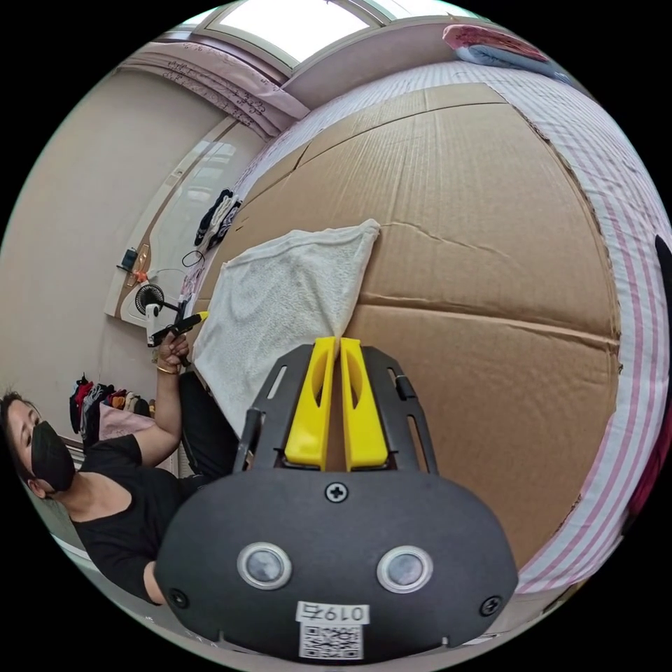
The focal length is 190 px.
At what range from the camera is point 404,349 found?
1.309 feet

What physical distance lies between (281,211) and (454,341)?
123.9cm

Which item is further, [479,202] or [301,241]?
[301,241]

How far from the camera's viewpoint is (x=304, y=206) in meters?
0.862

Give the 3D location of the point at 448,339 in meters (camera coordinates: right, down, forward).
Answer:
(0.221, -0.011, 0.343)

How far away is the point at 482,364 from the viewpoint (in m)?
0.291

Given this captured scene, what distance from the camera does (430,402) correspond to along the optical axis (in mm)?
340

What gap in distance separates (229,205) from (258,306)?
238.9 centimetres

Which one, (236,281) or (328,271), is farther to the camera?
(236,281)

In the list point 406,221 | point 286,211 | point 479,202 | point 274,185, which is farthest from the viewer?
point 274,185

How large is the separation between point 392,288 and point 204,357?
1.345 m

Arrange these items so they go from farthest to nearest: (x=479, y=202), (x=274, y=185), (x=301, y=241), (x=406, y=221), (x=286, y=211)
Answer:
1. (x=274, y=185)
2. (x=286, y=211)
3. (x=301, y=241)
4. (x=406, y=221)
5. (x=479, y=202)

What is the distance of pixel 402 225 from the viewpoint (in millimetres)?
464

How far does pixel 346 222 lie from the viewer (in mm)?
620

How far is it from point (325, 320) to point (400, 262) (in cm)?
25.1

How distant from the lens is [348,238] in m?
0.560

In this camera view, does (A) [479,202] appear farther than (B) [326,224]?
No

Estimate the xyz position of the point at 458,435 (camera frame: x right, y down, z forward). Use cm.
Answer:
(22.4, 16.4, 29.0)

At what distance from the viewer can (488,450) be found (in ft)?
0.808

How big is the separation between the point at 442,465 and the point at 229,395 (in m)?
0.857

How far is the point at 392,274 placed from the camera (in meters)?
0.454

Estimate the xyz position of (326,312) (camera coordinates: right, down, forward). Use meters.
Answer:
(-0.025, -0.089, 0.526)

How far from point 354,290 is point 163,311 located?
11.983 ft
